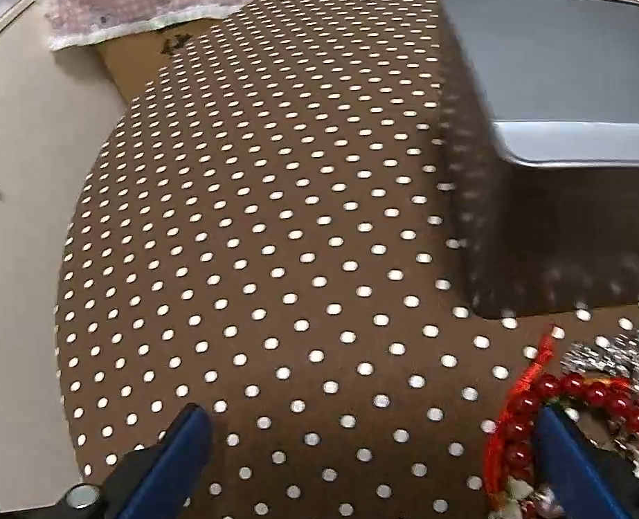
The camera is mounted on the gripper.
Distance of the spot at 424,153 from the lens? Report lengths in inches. About 6.7 in.
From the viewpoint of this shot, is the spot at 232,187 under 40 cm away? Yep.
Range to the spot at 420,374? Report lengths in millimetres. About 122 mm.
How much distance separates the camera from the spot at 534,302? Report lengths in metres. About 0.116 m.
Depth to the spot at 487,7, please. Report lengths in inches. About 4.9 in.
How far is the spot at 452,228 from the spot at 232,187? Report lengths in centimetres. About 9.6 cm.
